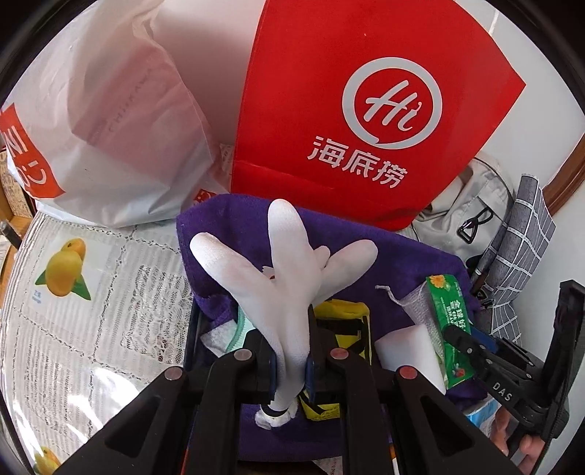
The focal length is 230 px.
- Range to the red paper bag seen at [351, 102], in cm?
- 13.6 centimetres
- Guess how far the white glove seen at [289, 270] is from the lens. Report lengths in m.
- 0.113 metres
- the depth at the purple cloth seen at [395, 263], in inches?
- 9.8 inches
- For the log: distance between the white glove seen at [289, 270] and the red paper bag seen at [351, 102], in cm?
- 13.2 centimetres
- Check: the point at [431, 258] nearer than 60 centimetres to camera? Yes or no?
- yes
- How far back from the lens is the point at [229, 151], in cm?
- 22.6 centimetres
